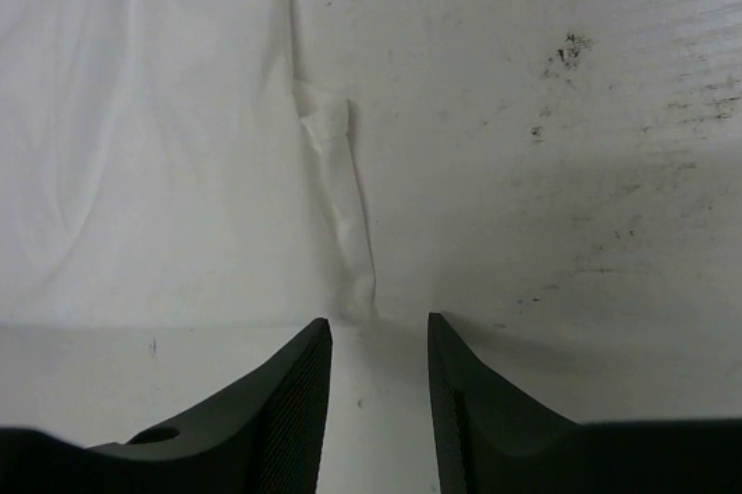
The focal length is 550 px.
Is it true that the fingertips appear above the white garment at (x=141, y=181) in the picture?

No

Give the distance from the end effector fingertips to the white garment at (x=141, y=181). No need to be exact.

Approximately 5 in

